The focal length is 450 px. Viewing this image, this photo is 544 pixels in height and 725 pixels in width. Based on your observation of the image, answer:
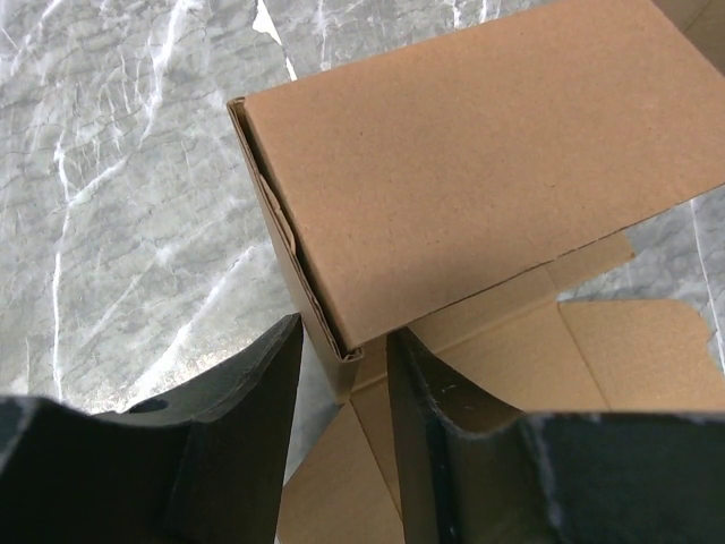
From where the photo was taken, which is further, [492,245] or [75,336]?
[75,336]

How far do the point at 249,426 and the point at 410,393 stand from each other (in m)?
0.031

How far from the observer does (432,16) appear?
22.5 cm

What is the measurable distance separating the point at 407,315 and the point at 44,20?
0.756 feet

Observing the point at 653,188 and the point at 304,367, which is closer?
the point at 653,188

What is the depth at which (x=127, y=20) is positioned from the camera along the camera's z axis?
206mm

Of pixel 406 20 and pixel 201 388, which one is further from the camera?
pixel 406 20

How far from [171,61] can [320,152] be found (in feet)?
0.511

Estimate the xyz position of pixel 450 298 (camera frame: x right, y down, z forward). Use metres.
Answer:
(0.017, 0.004, 0.082)

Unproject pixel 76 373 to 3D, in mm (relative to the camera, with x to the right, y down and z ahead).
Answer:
(-110, 38, 170)

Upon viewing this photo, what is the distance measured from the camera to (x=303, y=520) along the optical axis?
0.167 metres

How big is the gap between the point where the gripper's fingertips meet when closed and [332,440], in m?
0.054

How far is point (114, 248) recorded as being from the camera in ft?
0.596

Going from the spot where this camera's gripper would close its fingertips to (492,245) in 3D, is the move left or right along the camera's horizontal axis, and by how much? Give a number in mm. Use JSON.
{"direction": "right", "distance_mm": 31}

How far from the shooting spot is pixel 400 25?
22.2 centimetres

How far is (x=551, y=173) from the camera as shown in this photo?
3.60 inches

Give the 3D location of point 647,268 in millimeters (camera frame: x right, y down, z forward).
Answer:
(134, -3, 206)

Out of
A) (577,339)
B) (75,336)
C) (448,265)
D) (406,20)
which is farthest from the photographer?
(406,20)

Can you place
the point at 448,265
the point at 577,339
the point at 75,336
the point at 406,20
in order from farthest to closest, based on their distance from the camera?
the point at 406,20 → the point at 577,339 → the point at 75,336 → the point at 448,265

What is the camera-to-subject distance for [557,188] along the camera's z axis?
90 mm

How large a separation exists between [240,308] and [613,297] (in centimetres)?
16.6

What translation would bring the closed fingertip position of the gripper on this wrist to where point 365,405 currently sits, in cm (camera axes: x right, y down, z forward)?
(0.8, 3.5, 3.0)

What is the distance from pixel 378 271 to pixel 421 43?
5.7 centimetres

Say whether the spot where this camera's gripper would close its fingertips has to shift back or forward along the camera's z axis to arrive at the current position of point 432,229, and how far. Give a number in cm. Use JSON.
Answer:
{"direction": "back", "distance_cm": 6.3}

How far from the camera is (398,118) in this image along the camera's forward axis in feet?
0.310

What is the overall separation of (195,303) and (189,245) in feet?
0.081

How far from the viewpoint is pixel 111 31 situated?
20.4 centimetres
